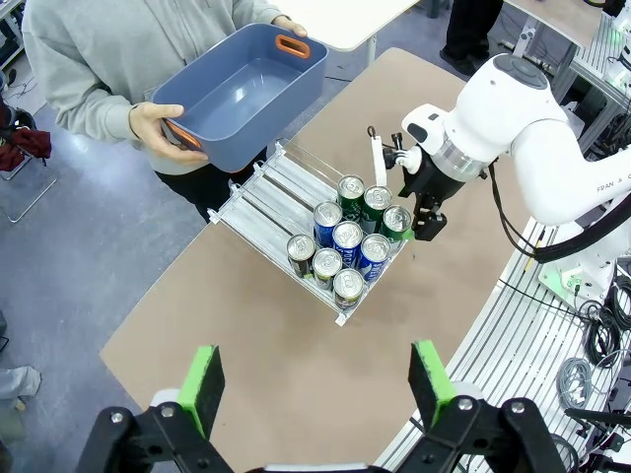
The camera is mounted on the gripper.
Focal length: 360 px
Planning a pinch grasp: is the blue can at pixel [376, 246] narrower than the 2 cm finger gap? no
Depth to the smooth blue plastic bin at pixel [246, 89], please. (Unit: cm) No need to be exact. about 66 cm
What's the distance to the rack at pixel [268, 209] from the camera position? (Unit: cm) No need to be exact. about 78 cm
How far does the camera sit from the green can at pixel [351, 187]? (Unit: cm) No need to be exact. about 64 cm
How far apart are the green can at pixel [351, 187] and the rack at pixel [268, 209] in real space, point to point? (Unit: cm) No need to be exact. about 22 cm
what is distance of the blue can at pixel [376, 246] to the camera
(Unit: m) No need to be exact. about 0.60 m
